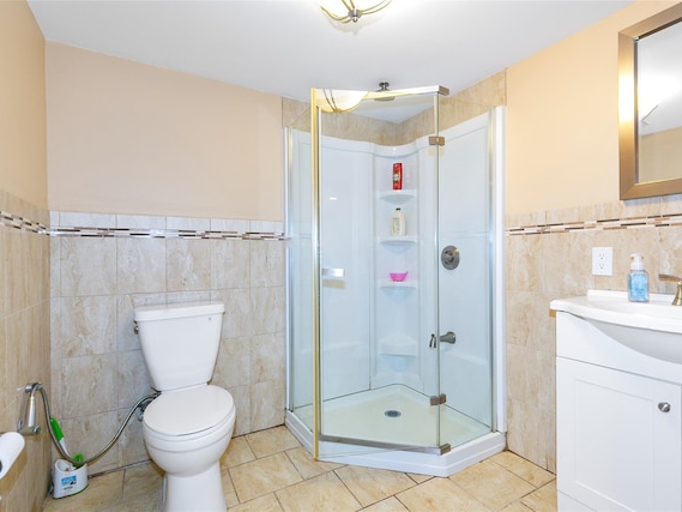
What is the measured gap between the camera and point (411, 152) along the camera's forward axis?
2.28 m

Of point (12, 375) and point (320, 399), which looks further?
point (320, 399)

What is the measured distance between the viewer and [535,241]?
5.99 ft

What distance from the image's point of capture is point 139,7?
1519mm

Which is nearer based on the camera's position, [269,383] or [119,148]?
[119,148]

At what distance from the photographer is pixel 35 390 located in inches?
50.7

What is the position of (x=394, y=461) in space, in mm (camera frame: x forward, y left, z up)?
(1797, -273, -1033)

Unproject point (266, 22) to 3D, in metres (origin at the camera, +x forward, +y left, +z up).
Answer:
(1.61, 0.33, 1.04)

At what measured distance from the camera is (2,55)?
4.08 ft

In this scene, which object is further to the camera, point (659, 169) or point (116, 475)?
point (116, 475)

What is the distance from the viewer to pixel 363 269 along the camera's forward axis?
2429 mm

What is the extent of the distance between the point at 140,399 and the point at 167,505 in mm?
620

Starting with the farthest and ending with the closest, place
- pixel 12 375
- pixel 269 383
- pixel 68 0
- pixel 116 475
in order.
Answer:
pixel 269 383, pixel 116 475, pixel 68 0, pixel 12 375

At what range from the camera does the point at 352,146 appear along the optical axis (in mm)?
2301

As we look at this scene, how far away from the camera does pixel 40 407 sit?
156 cm

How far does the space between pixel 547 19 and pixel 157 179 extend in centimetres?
207

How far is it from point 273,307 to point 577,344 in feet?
5.34

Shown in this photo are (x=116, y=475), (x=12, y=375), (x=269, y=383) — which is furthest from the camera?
(x=269, y=383)

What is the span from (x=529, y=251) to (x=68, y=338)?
2358 mm

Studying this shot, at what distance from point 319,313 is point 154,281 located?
2.99ft

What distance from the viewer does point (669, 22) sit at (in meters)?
1.33

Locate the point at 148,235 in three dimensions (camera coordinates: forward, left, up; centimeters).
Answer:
(195, 104, 11)

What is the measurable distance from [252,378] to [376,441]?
84 cm
